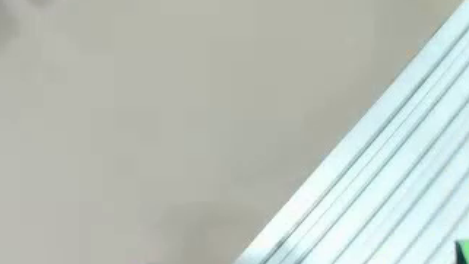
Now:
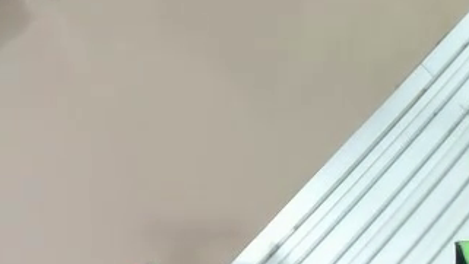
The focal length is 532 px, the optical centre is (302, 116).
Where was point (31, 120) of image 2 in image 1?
[24, 132]
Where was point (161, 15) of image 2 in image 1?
[149, 19]
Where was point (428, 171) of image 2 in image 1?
[429, 162]
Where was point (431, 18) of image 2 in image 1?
[426, 9]
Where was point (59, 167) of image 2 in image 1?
[54, 178]
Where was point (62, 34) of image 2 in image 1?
[50, 43]
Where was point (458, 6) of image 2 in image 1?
out of view
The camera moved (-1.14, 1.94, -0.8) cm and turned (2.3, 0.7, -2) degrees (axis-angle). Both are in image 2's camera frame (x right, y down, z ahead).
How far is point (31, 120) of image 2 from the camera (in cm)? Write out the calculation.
Match in image 1: (24, 132)
Lens distortion: too large to triangulate
Estimated depth ≈ 43.8 cm
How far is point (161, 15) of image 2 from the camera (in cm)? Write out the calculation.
Match in image 1: (149, 19)
Lens distortion: too large to triangulate
Estimated depth ≈ 47.7 cm
